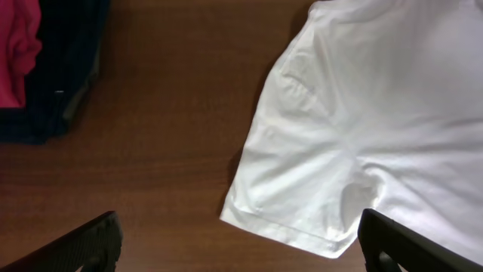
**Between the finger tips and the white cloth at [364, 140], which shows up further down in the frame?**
The finger tips

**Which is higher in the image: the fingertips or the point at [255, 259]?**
The fingertips

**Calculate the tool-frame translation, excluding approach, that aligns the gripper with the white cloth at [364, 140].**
Right by 16.4 cm, then down by 7.8 cm

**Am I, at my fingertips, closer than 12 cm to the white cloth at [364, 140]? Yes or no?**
No

